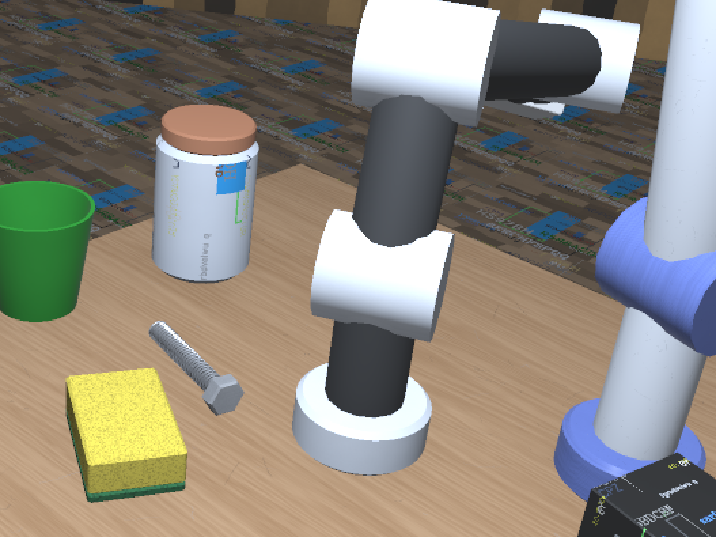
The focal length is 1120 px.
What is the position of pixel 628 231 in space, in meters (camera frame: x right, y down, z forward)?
(0.159, -0.022, 0.674)

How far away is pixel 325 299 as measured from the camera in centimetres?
67.4

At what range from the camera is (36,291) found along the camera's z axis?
80.8 centimetres

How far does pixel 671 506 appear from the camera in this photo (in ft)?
1.744

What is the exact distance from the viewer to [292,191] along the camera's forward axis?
109.1 centimetres

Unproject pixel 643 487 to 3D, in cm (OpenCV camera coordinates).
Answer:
(13.5, 10.4, 54.2)

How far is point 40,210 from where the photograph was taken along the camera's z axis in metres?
0.854

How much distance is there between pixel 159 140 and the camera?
2.873 ft

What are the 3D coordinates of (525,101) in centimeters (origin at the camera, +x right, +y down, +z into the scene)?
(14.3, -14.4, 97.6)

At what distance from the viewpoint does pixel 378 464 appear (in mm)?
710

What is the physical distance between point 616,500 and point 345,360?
22.0 centimetres

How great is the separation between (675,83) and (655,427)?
220 millimetres

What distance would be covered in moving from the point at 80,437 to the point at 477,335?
0.349 metres

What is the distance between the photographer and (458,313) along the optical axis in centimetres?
91.9

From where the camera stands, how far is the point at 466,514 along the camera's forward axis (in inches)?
27.47
